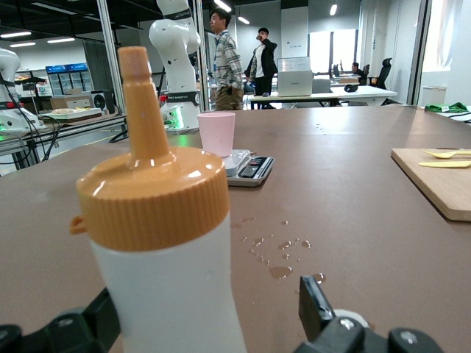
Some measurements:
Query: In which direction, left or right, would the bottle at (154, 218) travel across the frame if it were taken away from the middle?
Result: left
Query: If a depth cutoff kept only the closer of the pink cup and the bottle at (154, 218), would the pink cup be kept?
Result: no
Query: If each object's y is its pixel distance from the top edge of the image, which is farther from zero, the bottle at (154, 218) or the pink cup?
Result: the bottle
